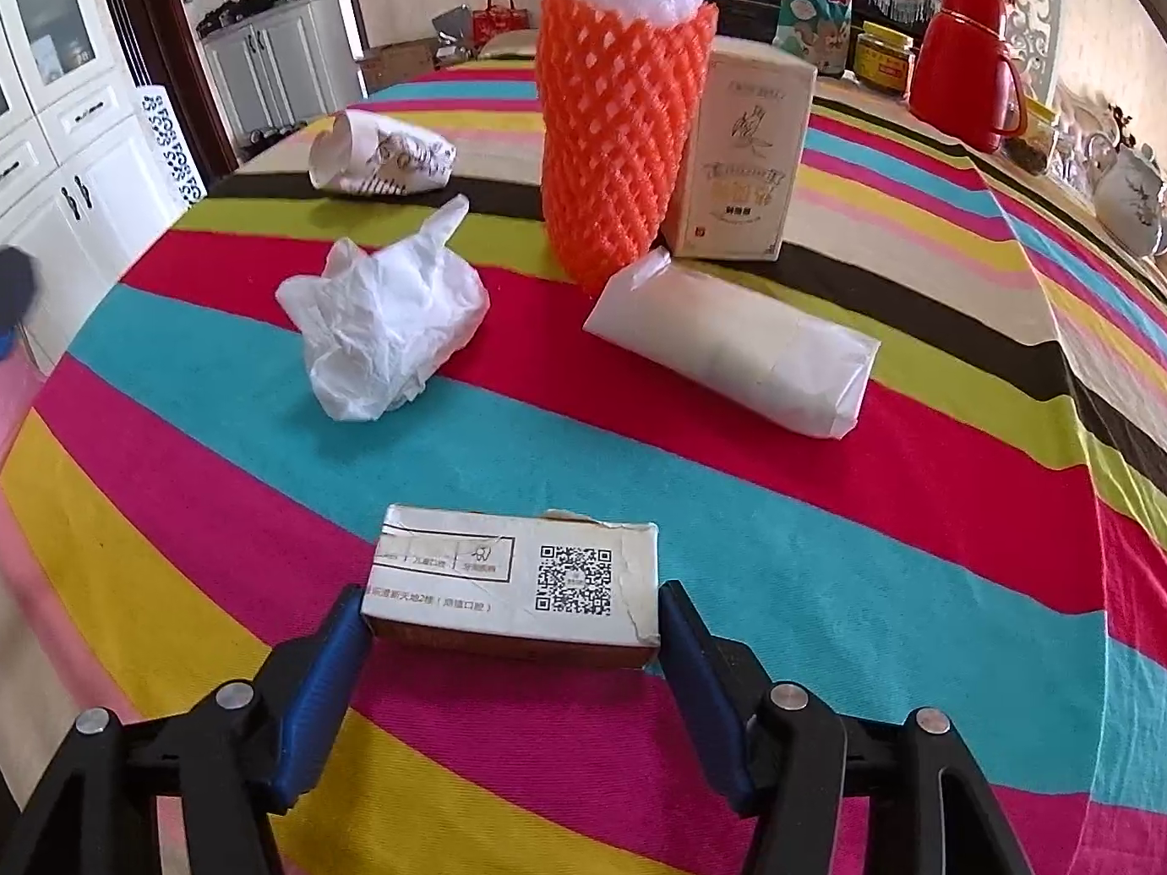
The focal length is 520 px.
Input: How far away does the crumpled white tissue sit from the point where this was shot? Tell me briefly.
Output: It's 14.8 centimetres away.
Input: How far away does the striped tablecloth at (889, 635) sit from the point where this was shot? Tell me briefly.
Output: Around 11.1 centimetres.
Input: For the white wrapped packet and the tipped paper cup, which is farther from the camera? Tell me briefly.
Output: The tipped paper cup is farther.
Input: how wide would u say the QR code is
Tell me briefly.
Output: That'd be about 1.7 centimetres.
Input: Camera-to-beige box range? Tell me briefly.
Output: The depth is 16.8 centimetres.
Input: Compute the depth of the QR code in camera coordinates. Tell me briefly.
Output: 11.3 centimetres.
